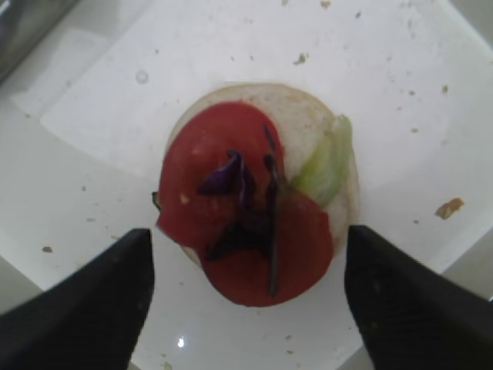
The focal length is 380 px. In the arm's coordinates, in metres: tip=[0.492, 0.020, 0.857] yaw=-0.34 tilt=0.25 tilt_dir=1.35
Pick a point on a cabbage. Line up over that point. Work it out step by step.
Cabbage: at (244, 212)
Going straight down, the gripper lands at: (251, 224)
Offset right in the image ~ -0.003 m
Offset up in the image ~ 0.005 m
Image right, in the arm's axes = (cos(yaw), sin(yaw)) = (cos(-0.34), sin(-0.34)) = (0.943, -0.333)
Image up, in the arm's axes = (-sin(yaw), cos(yaw)) = (0.333, 0.943)
Move = offset right * image right + offset up * image up = -0.003 * (0.943, -0.333) + 0.005 * (0.333, 0.943) = (-0.001, 0.006) m
Goal = tip + move = (0.492, 0.020) + (-0.001, 0.006) = (0.491, 0.026) m
Length of the move = sqrt((-0.001)**2 + 0.006**2) = 0.006 m
Lined up before the move (within 0.02 m)? 0.006 < 0.02, so yes
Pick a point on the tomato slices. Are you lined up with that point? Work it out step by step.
Tomato slices: at (240, 276)
Going straight down, the gripper lands at: (251, 224)
Offset right in the image ~ -0.005 m
Offset up in the image ~ -0.023 m
Image right, in the arm's axes = (cos(yaw), sin(yaw)) = (cos(-0.34), sin(-0.34)) = (0.943, -0.333)
Image up, in the arm's axes = (-sin(yaw), cos(yaw)) = (0.333, 0.943)
Move = offset right * image right + offset up * image up = -0.005 * (0.943, -0.333) + (-0.023) * (0.333, 0.943) = (-0.012, -0.020) m
Goal = tip + move = (0.492, 0.020) + (-0.012, -0.020) = (0.480, 0.000) m
Length of the move = sqrt((-0.012)**2 + (-0.020)**2) = 0.023 m
Lined up (within 0.02 m)? 0.023 >= 0.02, so no
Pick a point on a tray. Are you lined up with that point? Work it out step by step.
Tray: at (400, 92)
Going straight down, the gripper lands at: (251, 224)
Offset right in the image ~ 0.068 m
Offset up in the image ~ 0.055 m
Image right, in the arm's axes = (cos(yaw), sin(yaw)) = (cos(-0.34), sin(-0.34)) = (0.943, -0.333)
Image up, in the arm's axes = (-sin(yaw), cos(yaw)) = (0.333, 0.943)
Move = offset right * image right + offset up * image up = 0.068 * (0.943, -0.333) + 0.055 * (0.333, 0.943) = (0.082, 0.029) m
Goal = tip + move = (0.492, 0.020) + (0.082, 0.029) = (0.574, 0.049) m
Length of the move = sqrt(0.082**2 + 0.029**2) = 0.087 m
Lined up (within 0.02 m)? 0.087 >= 0.02, so no
